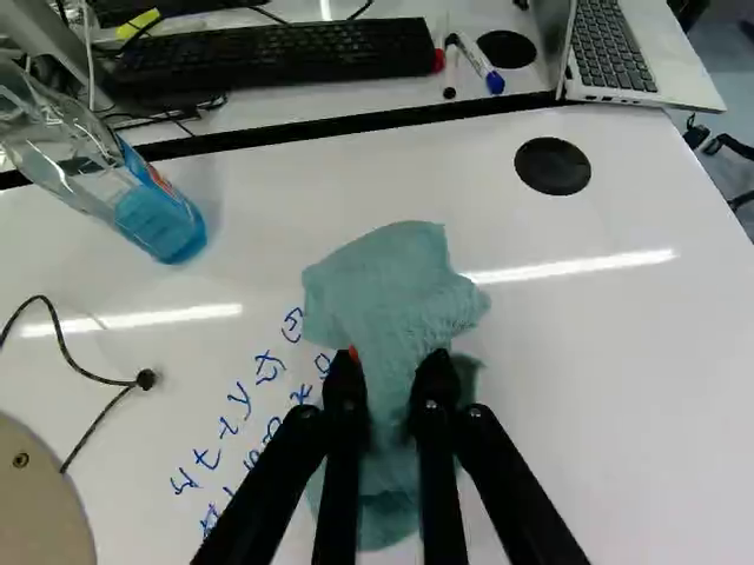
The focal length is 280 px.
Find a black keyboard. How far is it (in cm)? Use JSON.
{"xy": [355, 50], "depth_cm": 37.4}
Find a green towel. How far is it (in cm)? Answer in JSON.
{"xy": [385, 297], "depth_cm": 14.2}
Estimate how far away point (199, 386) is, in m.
0.259
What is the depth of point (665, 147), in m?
0.347
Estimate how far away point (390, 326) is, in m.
0.135
